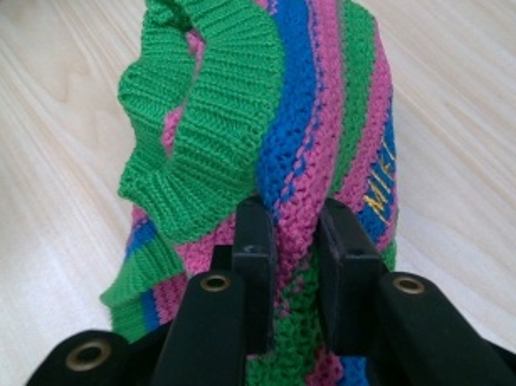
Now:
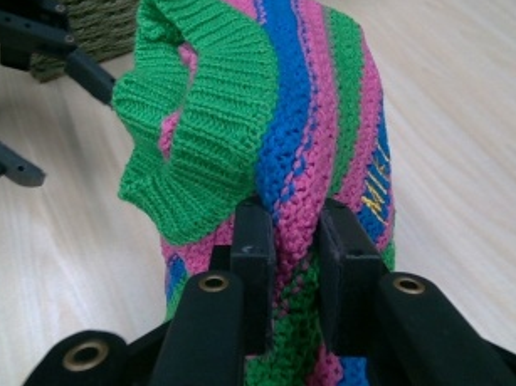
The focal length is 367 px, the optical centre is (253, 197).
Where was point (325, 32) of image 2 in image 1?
moved
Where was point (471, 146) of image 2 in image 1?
[400, 114]
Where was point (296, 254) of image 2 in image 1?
moved
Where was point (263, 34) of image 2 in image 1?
moved
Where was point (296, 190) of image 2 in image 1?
moved
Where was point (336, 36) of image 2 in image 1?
moved
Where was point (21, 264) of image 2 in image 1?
out of view
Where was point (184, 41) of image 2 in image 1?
moved
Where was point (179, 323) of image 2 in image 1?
on the gripper
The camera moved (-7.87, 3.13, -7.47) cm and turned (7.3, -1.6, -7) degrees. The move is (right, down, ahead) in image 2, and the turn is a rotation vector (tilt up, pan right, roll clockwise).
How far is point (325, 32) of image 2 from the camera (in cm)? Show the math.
In image 1: it moved, so can't triangulate
Depth ≈ 12.5 cm
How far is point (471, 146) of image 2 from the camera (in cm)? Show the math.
In image 1: (400, 114)
Lens distortion: small
Corrected for the turn = (400, 114) rotated by (-7.3, 1.6, 7) degrees = (416, 180)
Shift in x = 416 - 471 = -55 px
Pixels from centre = 416 - 253 = 163 px
Depth = (focal length * move right - pixels from centre * move ahead) / shift = (367 * (-7.87) - 163 * (-7.47)) / (-55) = (-2888.29 - (-1217.61)) / (-55) = -1670.68 / (-55) = 30.4 cm
